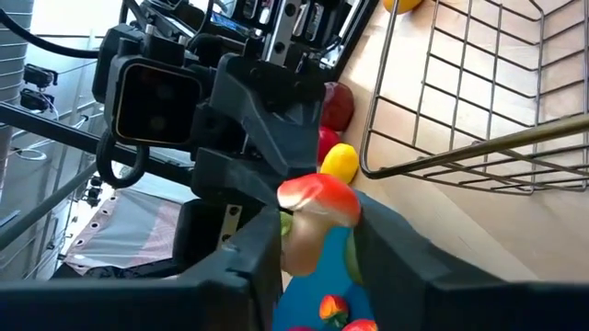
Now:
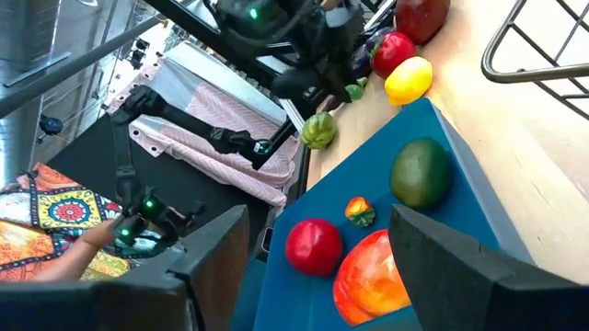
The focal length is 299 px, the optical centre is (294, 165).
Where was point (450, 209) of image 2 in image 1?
hidden
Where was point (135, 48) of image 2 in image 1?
[91, 186]
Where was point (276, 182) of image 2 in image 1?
hidden
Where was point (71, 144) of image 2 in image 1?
hidden
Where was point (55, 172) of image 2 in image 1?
out of view
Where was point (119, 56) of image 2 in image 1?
[74, 199]
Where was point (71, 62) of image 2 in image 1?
[20, 220]
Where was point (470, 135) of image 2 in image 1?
[400, 200]
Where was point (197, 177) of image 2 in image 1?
hidden
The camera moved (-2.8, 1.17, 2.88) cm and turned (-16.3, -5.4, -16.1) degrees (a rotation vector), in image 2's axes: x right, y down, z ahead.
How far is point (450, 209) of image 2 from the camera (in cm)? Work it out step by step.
In image 1: hidden, so can't triangulate
Depth by eye ~ 26.0 cm
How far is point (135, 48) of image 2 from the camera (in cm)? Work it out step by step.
In image 1: (91, 186)
Lens distortion: small
Without the rotation = (91, 186) rotated by (16.3, 5.4, 16.1) degrees = (135, 49)
Parallax in y = 49 - 48 = 1 px, too small to triangulate
Depth by eye ~ 354.3 cm
